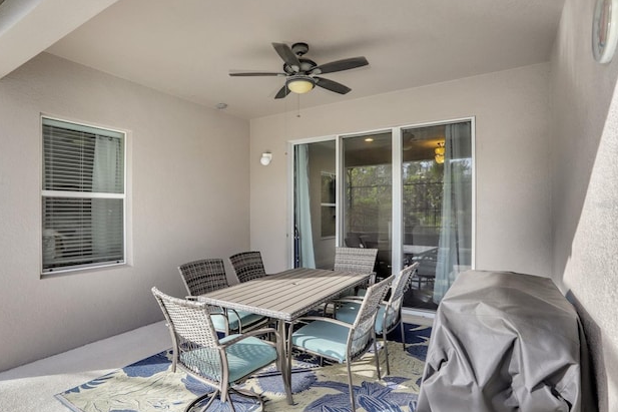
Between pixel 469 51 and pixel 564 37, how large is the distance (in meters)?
0.83

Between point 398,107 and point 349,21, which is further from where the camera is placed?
point 398,107

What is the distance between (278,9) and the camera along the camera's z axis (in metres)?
2.51

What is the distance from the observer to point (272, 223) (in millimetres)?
5413

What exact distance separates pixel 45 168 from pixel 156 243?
4.61 ft

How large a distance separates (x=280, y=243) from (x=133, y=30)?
3431 millimetres

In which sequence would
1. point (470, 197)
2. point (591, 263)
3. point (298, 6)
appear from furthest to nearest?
point (470, 197) → point (298, 6) → point (591, 263)

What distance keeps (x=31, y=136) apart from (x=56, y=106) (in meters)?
0.38

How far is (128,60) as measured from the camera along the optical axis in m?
3.35

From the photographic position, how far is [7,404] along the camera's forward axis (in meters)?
2.38

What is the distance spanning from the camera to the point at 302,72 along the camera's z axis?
113 inches

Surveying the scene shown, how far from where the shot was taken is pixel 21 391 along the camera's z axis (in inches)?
101

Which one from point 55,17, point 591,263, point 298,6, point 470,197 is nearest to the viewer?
point 591,263

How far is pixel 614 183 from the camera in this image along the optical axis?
4.20 feet

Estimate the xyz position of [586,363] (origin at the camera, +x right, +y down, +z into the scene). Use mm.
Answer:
(1141, 647, 1391)

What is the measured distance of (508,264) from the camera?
368 cm

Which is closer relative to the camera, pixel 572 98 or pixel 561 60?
pixel 572 98

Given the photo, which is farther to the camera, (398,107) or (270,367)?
(398,107)

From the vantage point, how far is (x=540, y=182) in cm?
352

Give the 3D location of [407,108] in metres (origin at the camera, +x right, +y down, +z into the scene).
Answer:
(1.25, -1.24, 4.27)

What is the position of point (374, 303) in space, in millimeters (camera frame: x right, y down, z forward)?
(456, 681, 2363)

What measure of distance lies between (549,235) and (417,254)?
1397mm

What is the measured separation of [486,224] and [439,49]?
1949mm
